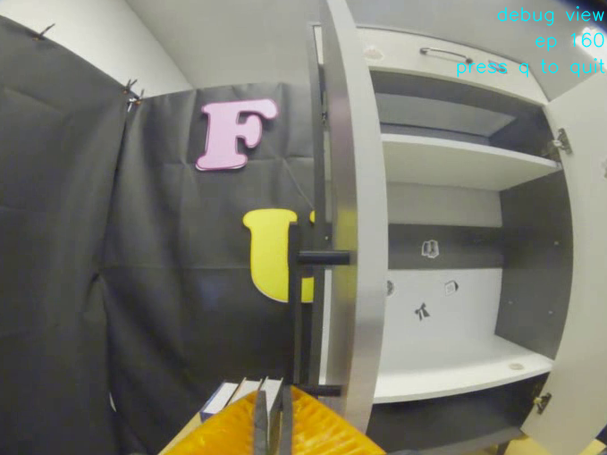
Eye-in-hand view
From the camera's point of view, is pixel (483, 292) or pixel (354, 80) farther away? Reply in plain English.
In terms of distance to the camera, between pixel (354, 80) and pixel (483, 292) the larger belongs to pixel (483, 292).
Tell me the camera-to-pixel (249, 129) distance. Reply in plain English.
From where the picture was taken, pixel (249, 129) is about 39.8 inches away.
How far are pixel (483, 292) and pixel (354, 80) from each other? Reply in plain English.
The distance of pixel (483, 292) from pixel (354, 80) is about 29.1 inches.
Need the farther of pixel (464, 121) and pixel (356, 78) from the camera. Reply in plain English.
Of pixel (464, 121) and pixel (356, 78), the one farther from the camera is pixel (464, 121).
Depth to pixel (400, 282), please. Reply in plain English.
Pixel (400, 282) has a depth from the camera of 25.6 inches.
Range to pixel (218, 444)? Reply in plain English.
The z-distance from the camera to pixel (218, 444) is 2.7 inches.
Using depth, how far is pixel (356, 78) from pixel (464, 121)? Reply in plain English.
In the real scene, pixel (356, 78) and pixel (464, 121) are separated by 26.7 inches, point to point.
